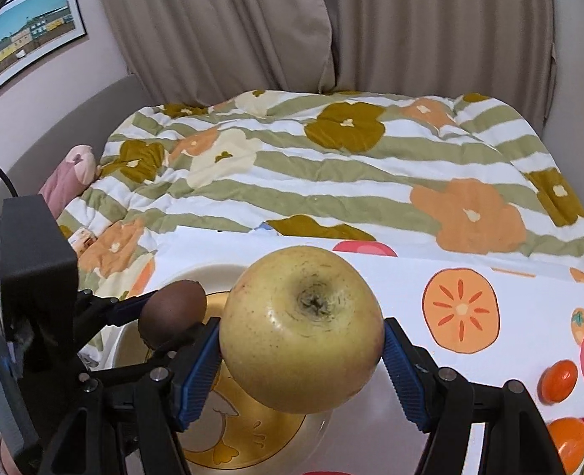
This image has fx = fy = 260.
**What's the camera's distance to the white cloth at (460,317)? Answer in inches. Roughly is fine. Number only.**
7

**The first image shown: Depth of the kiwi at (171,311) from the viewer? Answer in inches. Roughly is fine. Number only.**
7

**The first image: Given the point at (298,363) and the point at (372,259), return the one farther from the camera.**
point at (372,259)

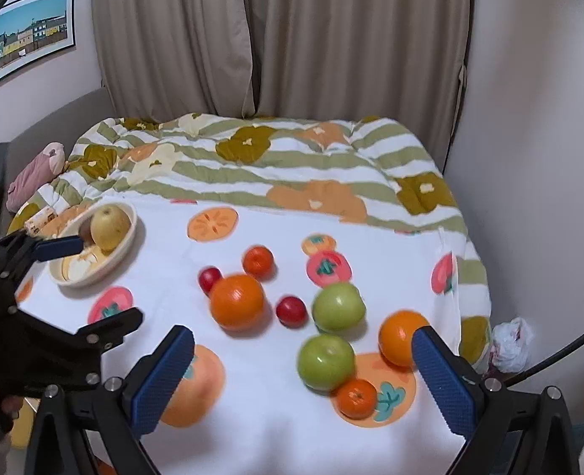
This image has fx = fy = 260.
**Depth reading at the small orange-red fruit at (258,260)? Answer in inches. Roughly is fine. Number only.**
12

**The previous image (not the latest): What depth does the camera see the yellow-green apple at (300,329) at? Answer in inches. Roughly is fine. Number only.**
3

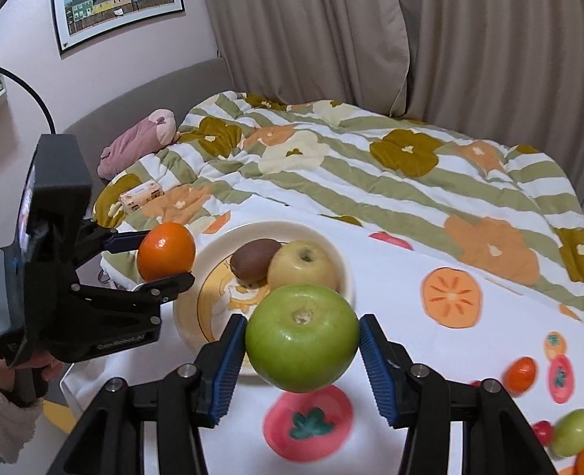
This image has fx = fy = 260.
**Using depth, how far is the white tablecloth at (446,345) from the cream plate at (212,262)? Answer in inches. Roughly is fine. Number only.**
12

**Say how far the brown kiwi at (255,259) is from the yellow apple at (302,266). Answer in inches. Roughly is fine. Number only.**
3

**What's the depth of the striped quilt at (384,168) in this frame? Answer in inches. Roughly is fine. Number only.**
31

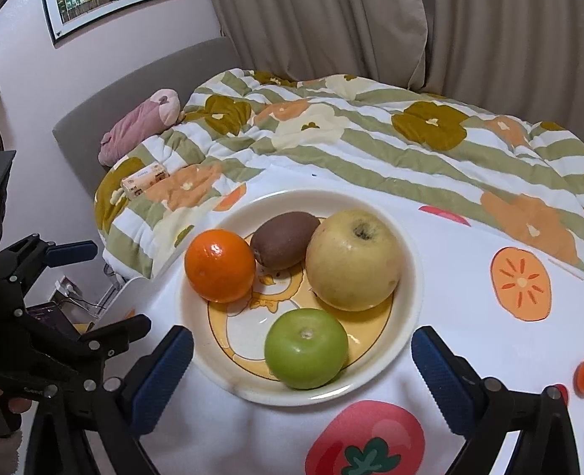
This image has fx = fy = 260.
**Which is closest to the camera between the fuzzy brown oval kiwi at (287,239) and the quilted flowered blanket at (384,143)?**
fuzzy brown oval kiwi

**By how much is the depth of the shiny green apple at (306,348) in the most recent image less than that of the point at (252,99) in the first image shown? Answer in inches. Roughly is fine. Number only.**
35

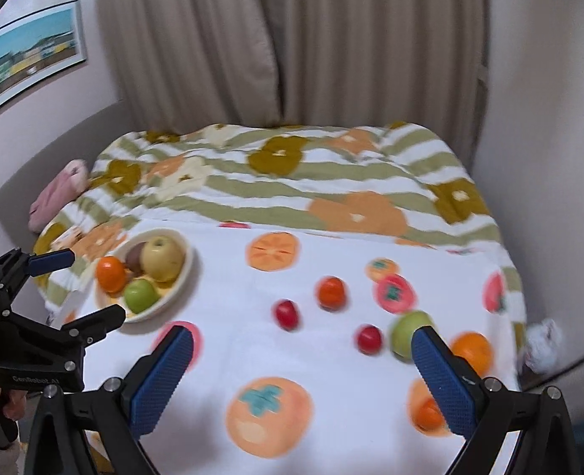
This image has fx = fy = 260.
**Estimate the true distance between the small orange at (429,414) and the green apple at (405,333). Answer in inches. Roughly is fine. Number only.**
4

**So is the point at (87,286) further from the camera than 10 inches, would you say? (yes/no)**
yes

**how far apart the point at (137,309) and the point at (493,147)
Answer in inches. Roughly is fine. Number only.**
54

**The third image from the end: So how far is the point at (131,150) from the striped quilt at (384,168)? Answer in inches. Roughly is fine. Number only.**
38

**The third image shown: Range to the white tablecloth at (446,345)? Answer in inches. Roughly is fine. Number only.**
8

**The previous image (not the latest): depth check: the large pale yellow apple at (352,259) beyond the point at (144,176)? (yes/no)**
no

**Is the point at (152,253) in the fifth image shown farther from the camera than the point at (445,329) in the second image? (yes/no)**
yes

